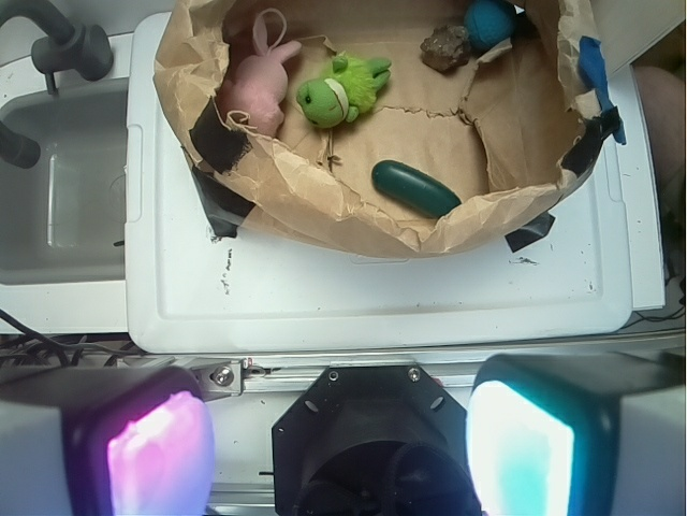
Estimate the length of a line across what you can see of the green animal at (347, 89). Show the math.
Real size: about 4.2 cm
Endpoints: (327, 65), (366, 111)
Size in pixels = sqrt((366 - 327)^2 + (111 - 65)^2) = 60 px
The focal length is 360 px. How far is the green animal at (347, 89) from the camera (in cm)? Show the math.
Distance = focal length * real size / size in pixels = 360 * 4.2 / 60 = 25.2 cm
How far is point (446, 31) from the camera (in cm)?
25.8
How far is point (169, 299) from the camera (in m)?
0.277
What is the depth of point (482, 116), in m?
0.271
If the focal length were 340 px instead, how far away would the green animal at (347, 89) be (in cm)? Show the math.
Distance = focal length * real size / size in pixels = 340 * 4.2 / 60 = 23.8 cm
